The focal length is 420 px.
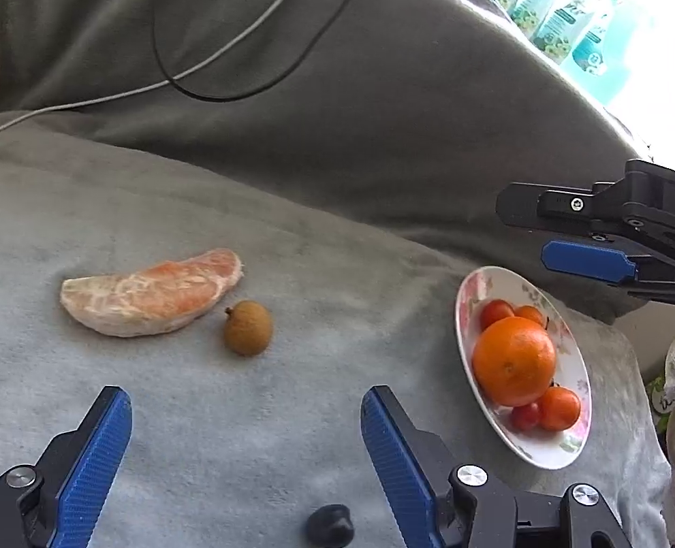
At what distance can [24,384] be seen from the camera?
155mm

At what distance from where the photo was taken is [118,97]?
0.275 meters

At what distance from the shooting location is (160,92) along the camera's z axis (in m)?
0.281

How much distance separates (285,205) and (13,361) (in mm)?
217

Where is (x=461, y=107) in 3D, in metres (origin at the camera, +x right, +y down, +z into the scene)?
(0.102, -0.128, 0.302)

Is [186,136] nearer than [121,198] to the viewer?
No

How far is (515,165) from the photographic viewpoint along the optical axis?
345 millimetres

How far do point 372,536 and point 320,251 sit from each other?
0.636ft

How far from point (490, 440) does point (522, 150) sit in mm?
237

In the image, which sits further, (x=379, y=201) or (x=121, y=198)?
(x=379, y=201)

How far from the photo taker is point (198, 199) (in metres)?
0.275

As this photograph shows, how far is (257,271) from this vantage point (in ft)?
0.870

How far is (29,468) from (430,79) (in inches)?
12.49

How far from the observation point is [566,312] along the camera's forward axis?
1.483 feet

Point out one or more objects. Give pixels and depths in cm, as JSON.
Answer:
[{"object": "peeled citrus segment", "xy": [153, 293], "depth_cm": 19.7}, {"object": "small dark knob", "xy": [328, 526], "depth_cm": 17.8}, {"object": "small brown longan", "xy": [248, 327], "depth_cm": 21.9}, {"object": "floral plate", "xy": [575, 376], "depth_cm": 34.4}]

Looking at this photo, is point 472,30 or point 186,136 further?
point 186,136

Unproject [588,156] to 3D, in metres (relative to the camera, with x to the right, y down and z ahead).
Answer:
(0.243, -0.108, 0.335)

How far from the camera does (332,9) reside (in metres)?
0.242
